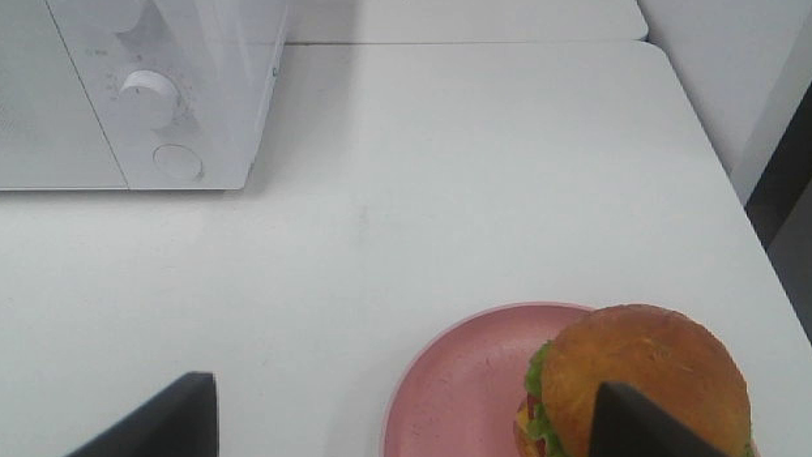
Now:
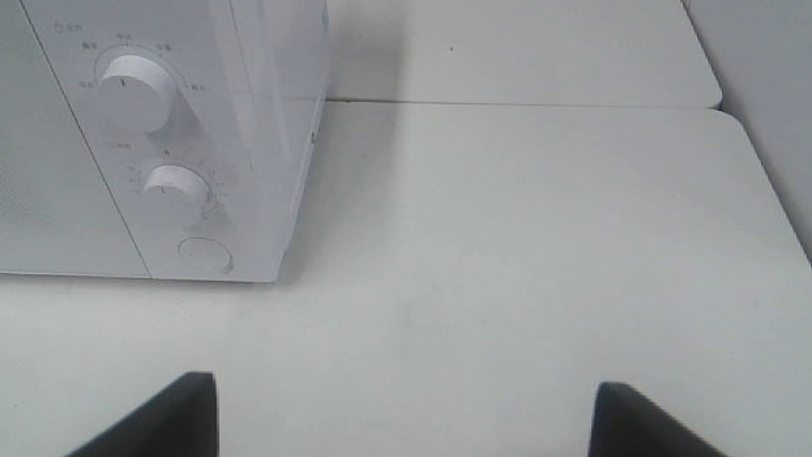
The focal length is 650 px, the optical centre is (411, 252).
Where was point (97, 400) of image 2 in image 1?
[85, 291]
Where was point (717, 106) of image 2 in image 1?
[643, 38]
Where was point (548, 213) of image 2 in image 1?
[490, 130]
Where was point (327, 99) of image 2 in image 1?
[287, 42]
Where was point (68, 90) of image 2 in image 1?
out of view
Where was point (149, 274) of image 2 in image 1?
[127, 186]
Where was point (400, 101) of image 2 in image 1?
[354, 43]
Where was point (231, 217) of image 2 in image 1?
[200, 123]
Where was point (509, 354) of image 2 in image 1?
[454, 241]
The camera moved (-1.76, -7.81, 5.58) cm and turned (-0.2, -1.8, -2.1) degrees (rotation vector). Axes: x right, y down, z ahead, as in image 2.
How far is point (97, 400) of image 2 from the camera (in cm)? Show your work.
Match in image 1: (85, 291)
Lens distortion: small
Corrected for the turn = (85, 291) rotated by (0.2, 1.8, 2.1) degrees = (109, 277)
Parallax in y = 277 - 400 = -123 px
Pixels from centre = 277 - 252 = 25 px
Depth = (focal length * move down - pixels from centre * move ahead) / parallax = (650 * (-7.81) - 25 * 5.58) / (-123) = (-5076.5 - 139.5) / (-123) = -5216 / (-123) = 42.4 cm
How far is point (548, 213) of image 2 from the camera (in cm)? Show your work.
Match in image 1: (490, 130)
Lens distortion: small
Corrected for the turn = (490, 130) rotated by (0.2, 1.8, 2.1) degrees = (515, 130)
Parallax in y = 130 - 213 = -83 px
Pixels from centre = 130 - 252 = -122 px
Depth = (focal length * move down - pixels from centre * move ahead) / parallax = (650 * (-7.81) - (-122) * 5.58) / (-83) = (-5076.5 - (-680.76)) / (-83) = -4395.74 / (-83) = 53.0 cm
